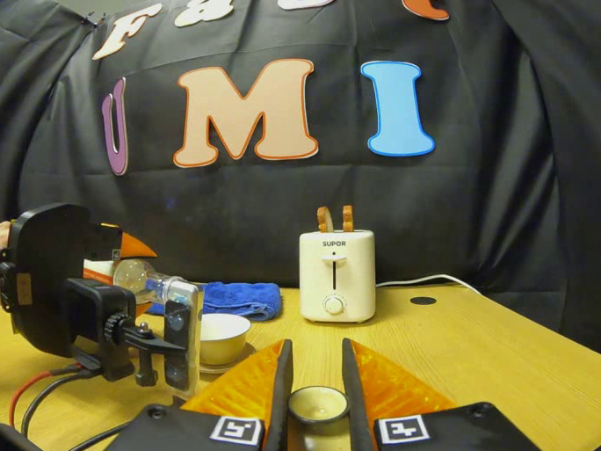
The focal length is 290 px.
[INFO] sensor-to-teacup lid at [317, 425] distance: 77 mm.
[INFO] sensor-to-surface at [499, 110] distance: 546 mm.
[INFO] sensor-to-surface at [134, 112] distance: 703 mm.
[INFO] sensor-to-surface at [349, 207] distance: 535 mm.
